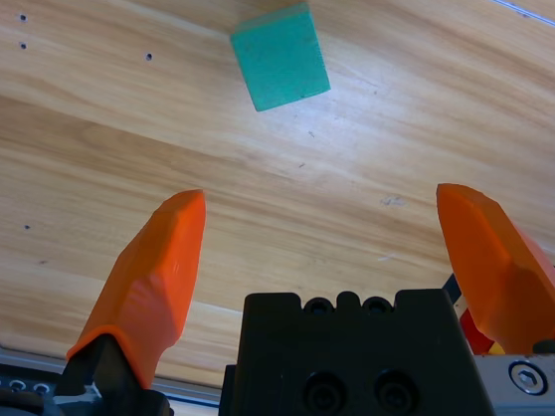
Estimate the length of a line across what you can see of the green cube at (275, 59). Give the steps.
Physical span ≈ 3.9 cm
Edges: (242, 70), (319, 45)
Apparent span = √((319 - 242)² + (70 - 45)²) = 81 px
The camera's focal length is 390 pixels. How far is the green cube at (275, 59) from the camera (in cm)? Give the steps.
Distance = focal length · physical span / apparent span = 390 · 3.9 / 81 = 18.8 cm
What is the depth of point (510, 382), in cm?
6.8
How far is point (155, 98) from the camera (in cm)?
24.0
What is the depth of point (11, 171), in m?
0.27
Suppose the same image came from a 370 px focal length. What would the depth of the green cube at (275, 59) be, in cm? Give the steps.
Distance = focal length · physical span / apparent span = 370 · 3.9 / 81 = 17.8 cm
